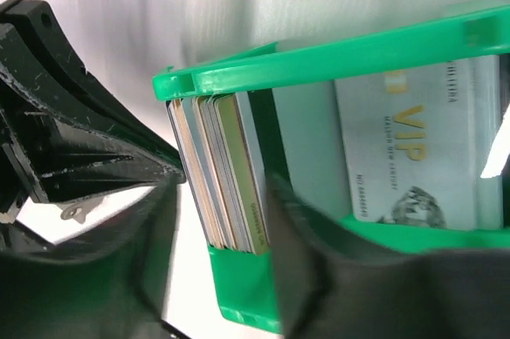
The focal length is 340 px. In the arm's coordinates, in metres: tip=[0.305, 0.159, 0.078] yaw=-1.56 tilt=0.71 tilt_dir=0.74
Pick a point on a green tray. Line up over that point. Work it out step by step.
Green tray: at (479, 33)
Spot straight below the gripper: (224, 177)
Error right in the image ≈ 0.079 m
Error up in the image ≈ 0.066 m
Image right, in the arm's axes = (cos(yaw), sin(yaw)) = (cos(-1.56), sin(-1.56)) = (0.011, -1.000)
Image up, in the arm's axes = (-sin(yaw), cos(yaw)) = (1.000, 0.011)
Move = error right × image right + error up × image up = 0.079 × (0.011, -1.000) + 0.066 × (1.000, 0.011) = (0.067, -0.078) m
Goal = tip + move = (0.305, 0.159) + (0.067, -0.078) = (0.372, 0.081) m
Distance to move = √(0.067² + (-0.078)²) = 0.103 m
Lined up already (within 0.02 m)? 0.103 ≥ 0.02, so no
